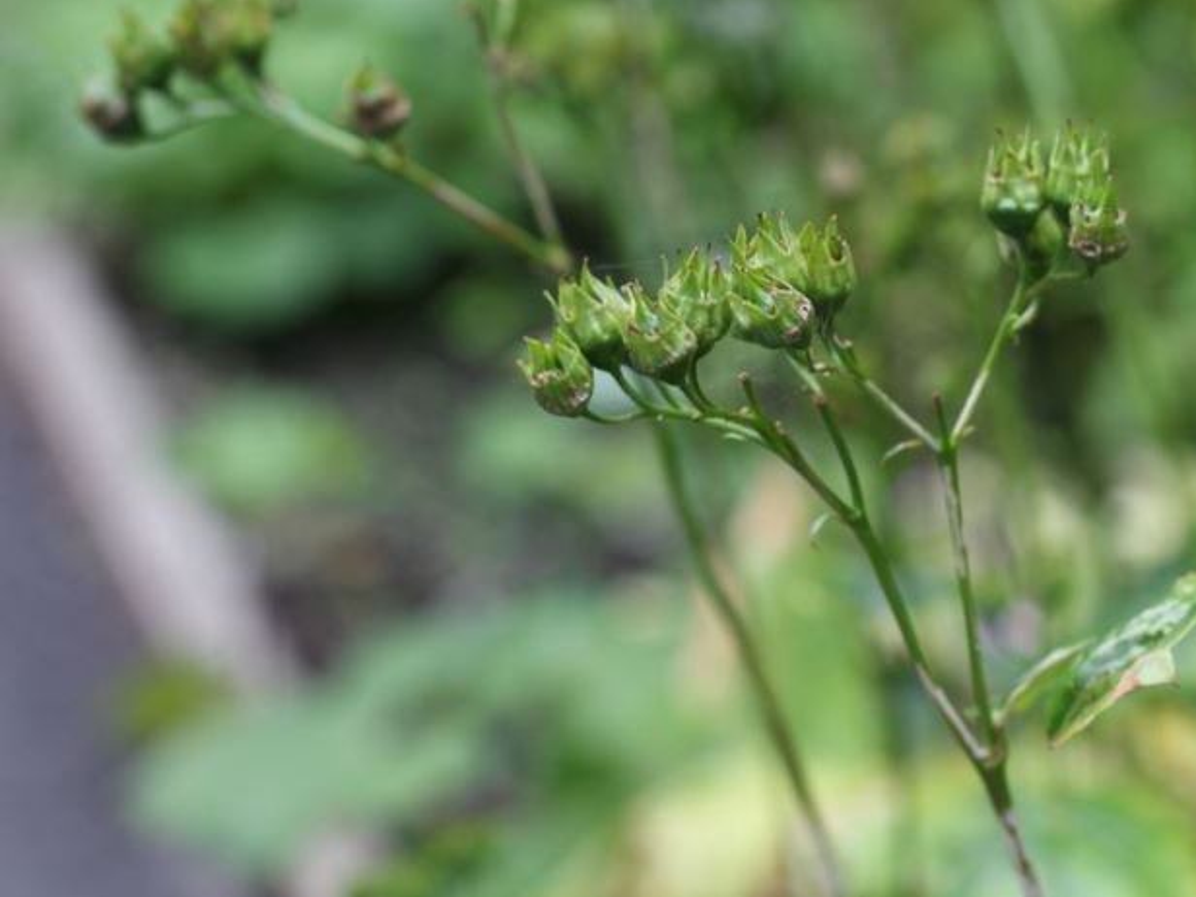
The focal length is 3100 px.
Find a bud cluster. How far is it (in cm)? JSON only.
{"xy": [694, 309], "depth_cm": 24.7}
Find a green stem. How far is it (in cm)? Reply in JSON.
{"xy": [965, 585], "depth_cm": 24.9}
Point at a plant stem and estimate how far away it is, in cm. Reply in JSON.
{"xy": [861, 525], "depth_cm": 24.9}
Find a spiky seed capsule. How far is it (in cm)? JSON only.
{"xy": [593, 317], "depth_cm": 24.9}
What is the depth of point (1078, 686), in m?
0.260
